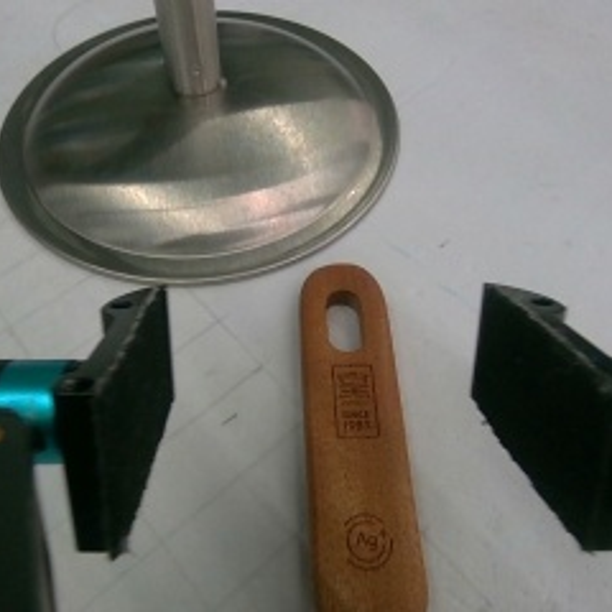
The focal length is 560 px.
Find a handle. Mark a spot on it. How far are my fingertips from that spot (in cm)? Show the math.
Where the fingertips would meet: at (311, 338), depth: about 11.2 cm
Handle: at (363, 516), depth: about 12.5 cm
Ahead = object depth - fingertip depth = 12.5 - 11.2 = 1.3 cm
Right of the fingertips: about 1.3 cm
Down from the fingertips: about 4.1 cm
Total distance = sqrt(ahead^2 + right^2 + down^2) = sqrt(1.3^2 + 1.3^2 + 4.1^2) = 4.5 cm
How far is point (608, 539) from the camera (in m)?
0.074
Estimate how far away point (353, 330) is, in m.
0.159
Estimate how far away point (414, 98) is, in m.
0.216
